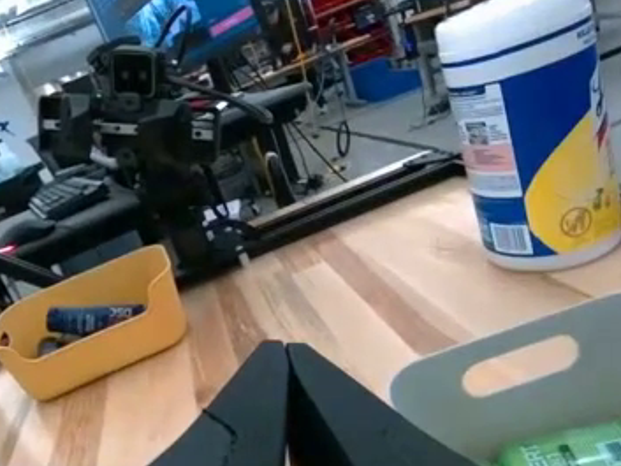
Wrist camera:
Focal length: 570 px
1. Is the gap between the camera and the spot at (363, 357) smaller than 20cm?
No
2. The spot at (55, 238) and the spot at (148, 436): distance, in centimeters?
75.9
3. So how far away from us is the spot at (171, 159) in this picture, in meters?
0.559
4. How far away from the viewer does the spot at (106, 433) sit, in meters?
0.464
